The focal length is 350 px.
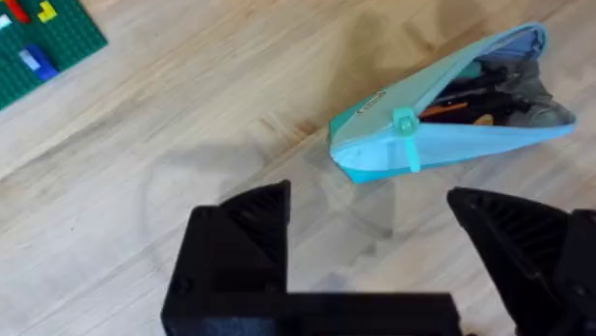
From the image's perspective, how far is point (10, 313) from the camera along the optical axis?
33.9 centimetres

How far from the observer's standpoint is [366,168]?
1.183 ft

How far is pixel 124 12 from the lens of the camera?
1.202 ft

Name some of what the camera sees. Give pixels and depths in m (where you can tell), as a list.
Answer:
- bag (438, 120)
- dark pens (477, 96): 0.378 m

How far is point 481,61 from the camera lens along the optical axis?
386 mm

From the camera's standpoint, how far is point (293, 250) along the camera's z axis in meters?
0.378

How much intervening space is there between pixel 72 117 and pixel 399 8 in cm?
37.4

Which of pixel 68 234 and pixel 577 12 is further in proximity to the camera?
pixel 577 12

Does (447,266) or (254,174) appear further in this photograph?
(447,266)

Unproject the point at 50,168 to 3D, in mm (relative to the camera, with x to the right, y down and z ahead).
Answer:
(-249, 1, 350)

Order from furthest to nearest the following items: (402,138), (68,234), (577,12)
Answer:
(577,12), (68,234), (402,138)

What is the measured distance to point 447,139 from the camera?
316mm

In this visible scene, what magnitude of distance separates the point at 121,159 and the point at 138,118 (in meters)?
0.046

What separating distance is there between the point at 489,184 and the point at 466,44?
0.166 m

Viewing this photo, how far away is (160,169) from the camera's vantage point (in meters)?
0.364

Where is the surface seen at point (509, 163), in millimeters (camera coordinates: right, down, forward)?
(249, -5, 419)

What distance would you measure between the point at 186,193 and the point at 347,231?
178 mm

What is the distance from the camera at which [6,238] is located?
34.2 centimetres
